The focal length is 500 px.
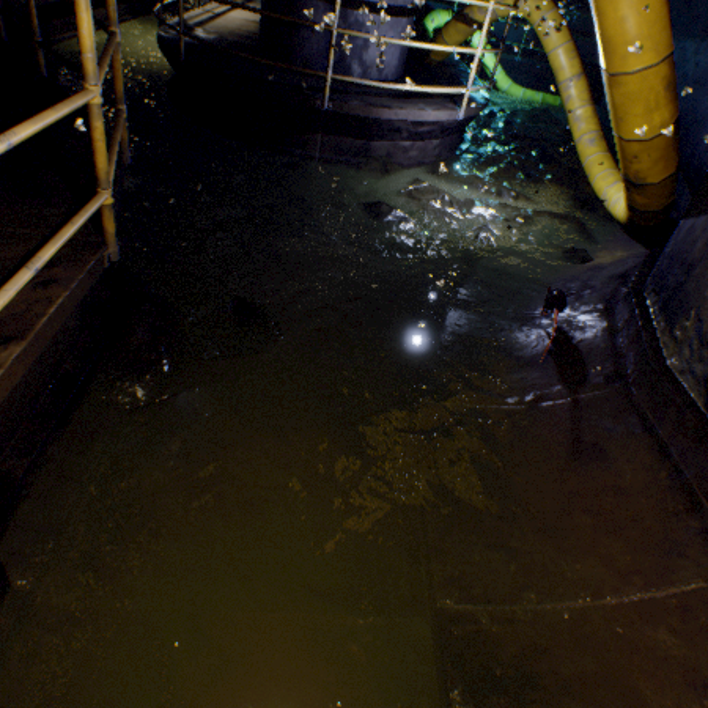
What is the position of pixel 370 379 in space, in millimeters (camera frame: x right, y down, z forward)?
(123, 160, 3540)

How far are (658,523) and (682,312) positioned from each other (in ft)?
4.20

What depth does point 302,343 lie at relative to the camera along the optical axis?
12.2ft

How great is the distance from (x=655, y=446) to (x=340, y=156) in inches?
189

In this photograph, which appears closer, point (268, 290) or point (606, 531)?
point (606, 531)

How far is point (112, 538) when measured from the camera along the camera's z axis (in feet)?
8.14

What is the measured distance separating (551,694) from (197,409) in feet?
7.31

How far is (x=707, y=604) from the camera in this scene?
7.28 feet

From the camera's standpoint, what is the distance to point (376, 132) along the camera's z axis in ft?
19.2

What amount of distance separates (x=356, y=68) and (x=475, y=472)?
5.80 meters

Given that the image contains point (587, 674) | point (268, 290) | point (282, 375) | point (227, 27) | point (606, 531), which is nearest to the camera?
point (587, 674)

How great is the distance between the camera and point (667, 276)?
3.32 meters

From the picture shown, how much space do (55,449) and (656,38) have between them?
13.2 ft

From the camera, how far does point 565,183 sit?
6.84 meters

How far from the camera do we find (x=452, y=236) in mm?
5204

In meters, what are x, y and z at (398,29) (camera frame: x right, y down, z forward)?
(0.62, -4.49, 6.45)

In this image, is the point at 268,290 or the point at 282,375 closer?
the point at 282,375

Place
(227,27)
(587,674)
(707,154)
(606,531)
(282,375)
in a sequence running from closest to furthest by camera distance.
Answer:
1. (587,674)
2. (606,531)
3. (282,375)
4. (707,154)
5. (227,27)

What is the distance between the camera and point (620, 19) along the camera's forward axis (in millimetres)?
2723

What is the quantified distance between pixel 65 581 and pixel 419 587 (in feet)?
5.08

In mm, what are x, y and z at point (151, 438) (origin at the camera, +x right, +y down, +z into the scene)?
(-1108, 443, 2920)

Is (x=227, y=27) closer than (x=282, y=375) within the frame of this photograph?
No

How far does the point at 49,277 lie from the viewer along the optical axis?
2.25 meters
